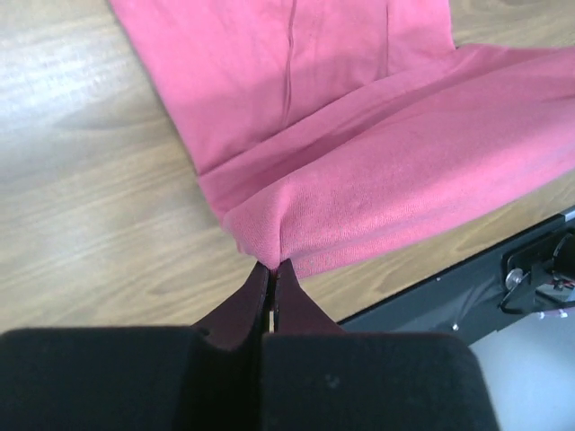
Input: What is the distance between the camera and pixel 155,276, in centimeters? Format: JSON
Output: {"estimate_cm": 27.8}
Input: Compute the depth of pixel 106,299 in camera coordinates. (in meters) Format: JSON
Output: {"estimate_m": 0.270}
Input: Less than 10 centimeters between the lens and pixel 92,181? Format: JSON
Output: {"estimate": false}
